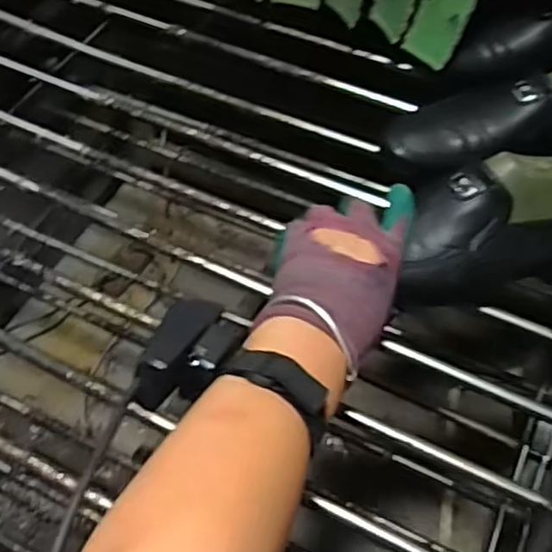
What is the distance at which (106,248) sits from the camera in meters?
1.324

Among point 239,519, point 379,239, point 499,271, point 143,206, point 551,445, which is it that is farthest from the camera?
point 143,206

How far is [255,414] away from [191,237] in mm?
1045

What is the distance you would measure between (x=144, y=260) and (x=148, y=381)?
997 millimetres

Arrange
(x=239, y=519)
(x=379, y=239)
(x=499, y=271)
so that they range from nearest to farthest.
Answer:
(x=239, y=519) < (x=379, y=239) < (x=499, y=271)

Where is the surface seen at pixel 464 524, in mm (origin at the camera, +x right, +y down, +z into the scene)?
(287, 377, 1068)

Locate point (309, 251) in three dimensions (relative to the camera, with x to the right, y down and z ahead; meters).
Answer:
(0.023, -0.018, 0.463)

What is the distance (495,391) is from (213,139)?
0.336 m

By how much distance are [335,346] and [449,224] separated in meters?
0.165

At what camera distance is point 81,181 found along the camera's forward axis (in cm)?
122.6

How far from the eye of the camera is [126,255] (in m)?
1.315

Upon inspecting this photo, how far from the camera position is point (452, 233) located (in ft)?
1.663

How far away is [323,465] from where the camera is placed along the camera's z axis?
3.575 feet

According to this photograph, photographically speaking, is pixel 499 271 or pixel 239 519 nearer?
pixel 239 519

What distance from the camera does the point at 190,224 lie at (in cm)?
135.8

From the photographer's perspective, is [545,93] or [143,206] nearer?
[545,93]

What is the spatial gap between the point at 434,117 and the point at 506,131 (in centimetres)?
6.9

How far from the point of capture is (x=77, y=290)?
0.545 meters

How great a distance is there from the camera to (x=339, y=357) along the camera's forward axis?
401 mm

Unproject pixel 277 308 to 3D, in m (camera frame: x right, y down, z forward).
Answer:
(0.001, 0.019, 0.416)

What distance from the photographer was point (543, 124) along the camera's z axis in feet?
1.858

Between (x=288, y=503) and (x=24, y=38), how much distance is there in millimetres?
854

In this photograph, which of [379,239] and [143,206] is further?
[143,206]
